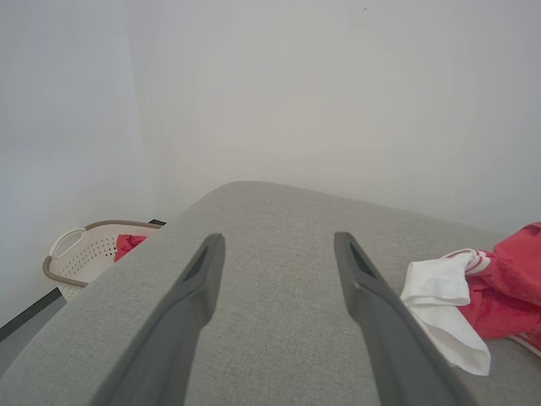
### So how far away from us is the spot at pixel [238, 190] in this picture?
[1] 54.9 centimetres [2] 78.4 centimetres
[1]

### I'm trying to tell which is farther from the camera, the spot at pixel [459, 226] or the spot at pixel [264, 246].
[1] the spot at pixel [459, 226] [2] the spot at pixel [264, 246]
[1]

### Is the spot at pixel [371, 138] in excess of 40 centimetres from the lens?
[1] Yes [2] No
[1]

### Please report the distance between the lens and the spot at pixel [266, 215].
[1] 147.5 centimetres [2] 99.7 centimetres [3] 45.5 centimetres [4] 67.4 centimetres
[3]

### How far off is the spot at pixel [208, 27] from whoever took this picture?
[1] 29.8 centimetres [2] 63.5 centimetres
[2]

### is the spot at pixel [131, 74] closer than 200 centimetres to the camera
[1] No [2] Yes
[2]

